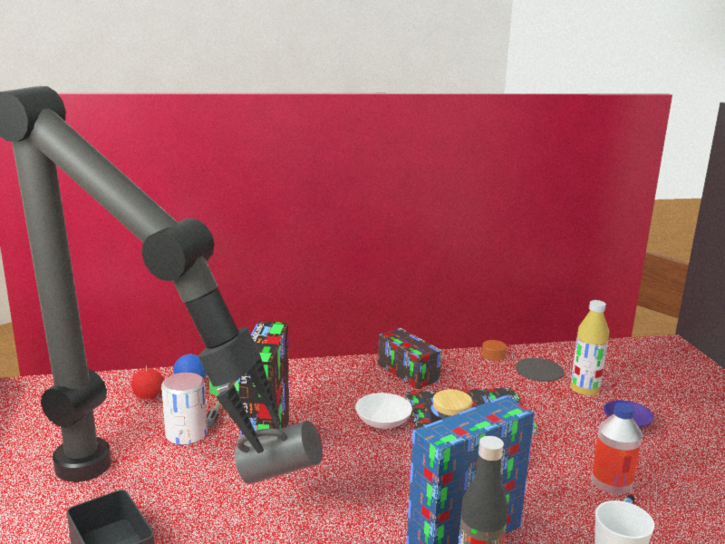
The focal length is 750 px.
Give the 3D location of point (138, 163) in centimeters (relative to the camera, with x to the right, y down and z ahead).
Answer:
(-49.5, -23.9, 165.8)

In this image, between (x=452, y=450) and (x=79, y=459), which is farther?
(x=79, y=459)

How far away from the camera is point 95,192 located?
3.391 ft

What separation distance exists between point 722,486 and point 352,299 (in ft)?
3.031

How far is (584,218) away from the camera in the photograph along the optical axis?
1914 mm

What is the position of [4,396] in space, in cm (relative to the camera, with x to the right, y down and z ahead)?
(-70.3, 24.4, 147.2)

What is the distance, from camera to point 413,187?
1.797 m

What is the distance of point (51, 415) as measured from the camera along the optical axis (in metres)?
1.197

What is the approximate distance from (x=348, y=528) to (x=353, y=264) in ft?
2.652

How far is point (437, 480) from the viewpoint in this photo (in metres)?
1.006

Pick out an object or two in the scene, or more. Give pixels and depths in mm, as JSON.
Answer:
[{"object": "mug", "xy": [278, 452], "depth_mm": 1076}, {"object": "box", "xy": [410, 358], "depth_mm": 1540}, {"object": "cylinder", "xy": [494, 350], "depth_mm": 1658}]

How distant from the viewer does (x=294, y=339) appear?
1.881 m

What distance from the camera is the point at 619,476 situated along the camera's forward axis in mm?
1223

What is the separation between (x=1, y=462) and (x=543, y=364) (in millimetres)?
1085

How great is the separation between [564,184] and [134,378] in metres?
1.114

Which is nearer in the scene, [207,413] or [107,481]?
[107,481]

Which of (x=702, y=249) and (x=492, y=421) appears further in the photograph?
(x=702, y=249)

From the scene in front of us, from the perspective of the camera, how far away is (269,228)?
1.766 m
